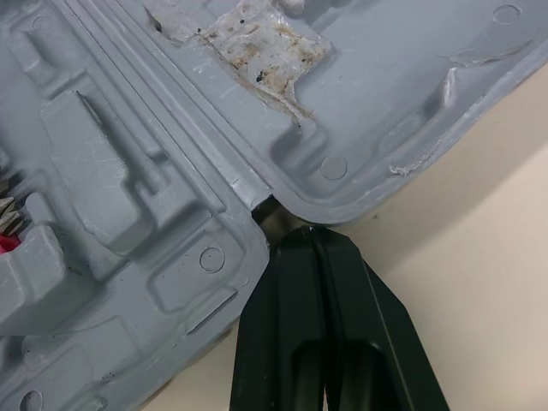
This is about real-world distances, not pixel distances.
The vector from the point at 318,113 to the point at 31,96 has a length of 12 centimetres.
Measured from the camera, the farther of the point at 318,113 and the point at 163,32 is the point at 163,32.
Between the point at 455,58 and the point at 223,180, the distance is 8 centimetres.
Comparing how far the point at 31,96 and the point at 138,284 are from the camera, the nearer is the point at 138,284.
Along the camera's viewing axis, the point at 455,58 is 11 centimetres out.
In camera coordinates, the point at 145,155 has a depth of 11 centimetres.
